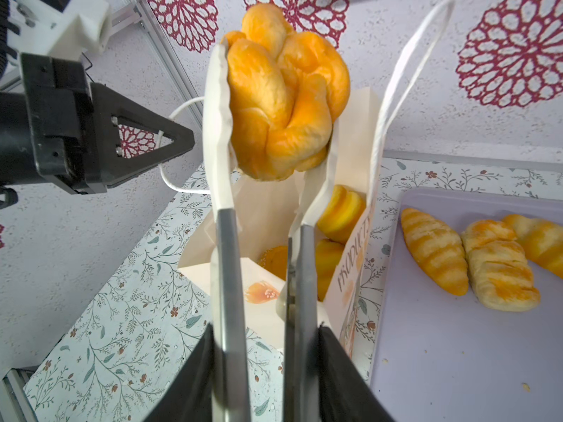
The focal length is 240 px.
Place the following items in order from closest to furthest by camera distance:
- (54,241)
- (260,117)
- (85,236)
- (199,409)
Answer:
(199,409)
(260,117)
(54,241)
(85,236)

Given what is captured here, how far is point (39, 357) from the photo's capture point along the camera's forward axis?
523 mm

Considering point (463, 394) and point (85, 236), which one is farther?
point (85, 236)

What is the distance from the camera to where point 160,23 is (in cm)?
57.8

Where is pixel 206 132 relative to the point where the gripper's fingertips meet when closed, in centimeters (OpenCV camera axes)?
(-2.7, -8.0, 0.5)

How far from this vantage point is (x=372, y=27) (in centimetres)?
40.9

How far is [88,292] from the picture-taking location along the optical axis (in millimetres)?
585

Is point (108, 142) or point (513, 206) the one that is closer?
point (108, 142)

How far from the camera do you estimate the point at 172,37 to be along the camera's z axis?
0.60 metres

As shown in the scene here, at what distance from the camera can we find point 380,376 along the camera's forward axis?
0.32 metres

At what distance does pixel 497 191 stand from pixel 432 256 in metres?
0.19

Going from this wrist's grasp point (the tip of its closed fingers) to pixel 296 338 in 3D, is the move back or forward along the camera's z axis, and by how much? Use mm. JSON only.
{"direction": "back", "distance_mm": 19}

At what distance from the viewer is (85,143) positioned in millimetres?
154

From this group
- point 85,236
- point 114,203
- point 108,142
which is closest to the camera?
point 108,142

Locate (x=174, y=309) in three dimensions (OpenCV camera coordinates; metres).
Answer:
(-0.213, 0.182, 0.460)

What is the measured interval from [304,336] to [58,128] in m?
0.16

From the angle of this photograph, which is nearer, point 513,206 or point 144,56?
point 513,206

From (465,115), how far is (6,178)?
616 millimetres

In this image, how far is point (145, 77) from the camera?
1.984 feet

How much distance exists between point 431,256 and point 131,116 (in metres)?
0.40

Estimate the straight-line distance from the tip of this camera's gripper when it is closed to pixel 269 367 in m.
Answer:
0.31

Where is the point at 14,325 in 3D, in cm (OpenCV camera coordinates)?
(-56.5, 22.8, 47.5)

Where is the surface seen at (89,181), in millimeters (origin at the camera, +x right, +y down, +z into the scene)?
(-134, -19, 157)

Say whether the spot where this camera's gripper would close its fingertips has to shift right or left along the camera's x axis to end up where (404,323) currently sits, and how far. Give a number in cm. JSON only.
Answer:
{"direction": "right", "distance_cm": 17.7}

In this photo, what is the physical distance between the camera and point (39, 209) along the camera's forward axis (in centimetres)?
47.2

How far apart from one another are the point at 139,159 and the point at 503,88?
1.776 feet

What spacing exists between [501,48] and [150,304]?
2.417 feet
